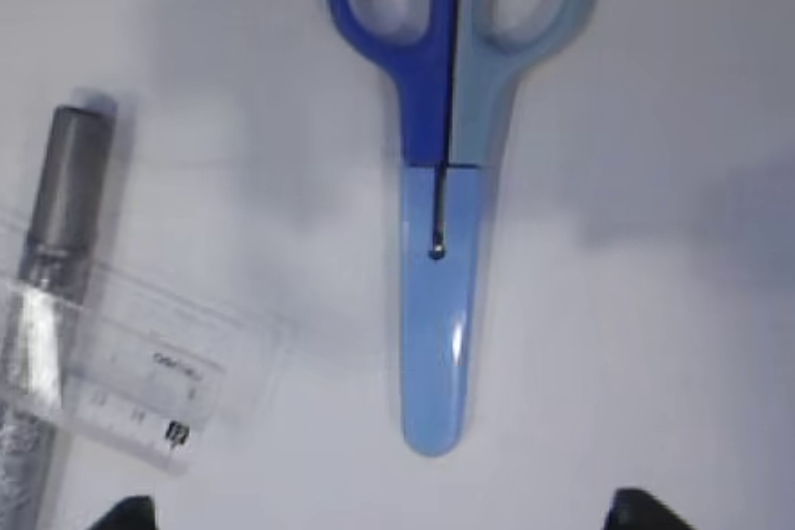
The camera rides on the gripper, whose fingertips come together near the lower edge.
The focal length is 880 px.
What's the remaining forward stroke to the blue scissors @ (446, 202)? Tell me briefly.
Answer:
I'd say 88mm.
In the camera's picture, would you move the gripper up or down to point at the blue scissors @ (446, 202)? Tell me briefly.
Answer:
Up, in its own frame.
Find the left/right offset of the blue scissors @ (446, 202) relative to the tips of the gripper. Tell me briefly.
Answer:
Roughly 17mm to the right.
